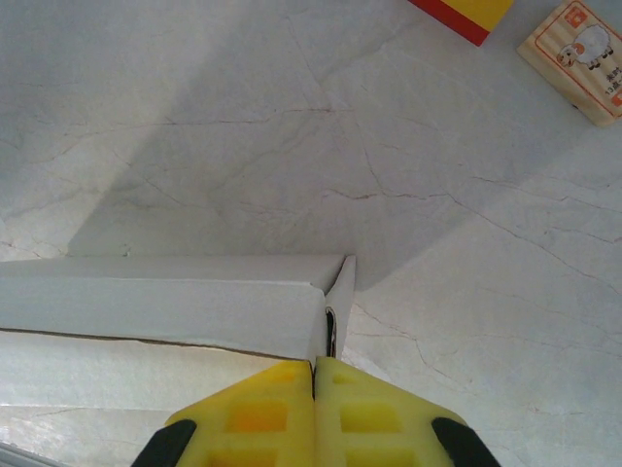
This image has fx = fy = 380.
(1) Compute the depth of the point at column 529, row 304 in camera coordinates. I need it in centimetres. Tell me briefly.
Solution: Around 21.3 centimeters.
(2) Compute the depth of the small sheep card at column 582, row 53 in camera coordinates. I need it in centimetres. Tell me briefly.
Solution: Around 18.3 centimeters.
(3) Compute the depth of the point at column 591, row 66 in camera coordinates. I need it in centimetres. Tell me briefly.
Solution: Around 18.4 centimeters.
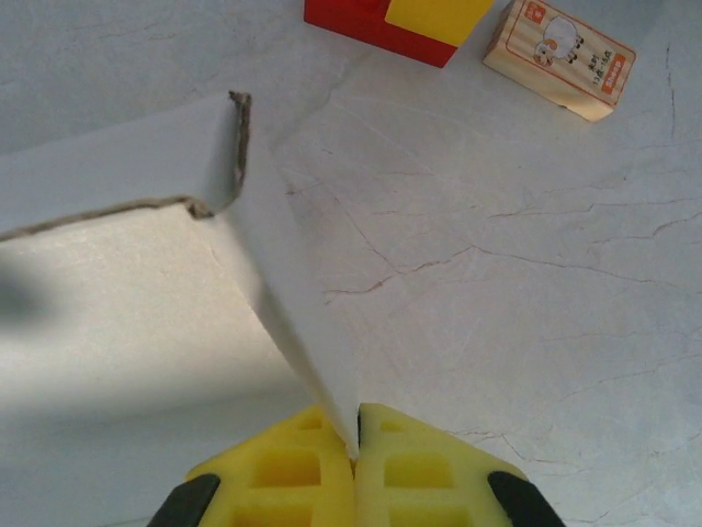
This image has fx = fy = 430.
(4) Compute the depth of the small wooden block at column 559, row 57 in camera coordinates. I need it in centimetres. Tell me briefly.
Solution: Around 18.1 centimeters.
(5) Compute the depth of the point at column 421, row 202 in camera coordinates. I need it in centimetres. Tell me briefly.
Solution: Around 19.0 centimeters.
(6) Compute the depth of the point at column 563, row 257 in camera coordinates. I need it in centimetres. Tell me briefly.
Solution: Around 19.8 centimeters.
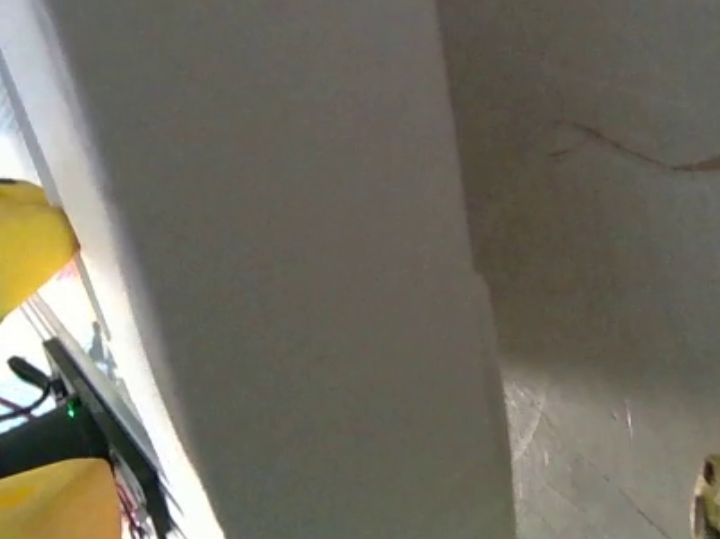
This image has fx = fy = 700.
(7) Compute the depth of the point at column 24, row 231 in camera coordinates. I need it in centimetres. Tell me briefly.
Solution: Around 22.3 centimeters.
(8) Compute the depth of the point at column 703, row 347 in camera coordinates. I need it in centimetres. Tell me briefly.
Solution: Around 8.8 centimeters.
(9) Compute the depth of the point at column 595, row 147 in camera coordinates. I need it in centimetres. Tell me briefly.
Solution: Around 8.9 centimeters.
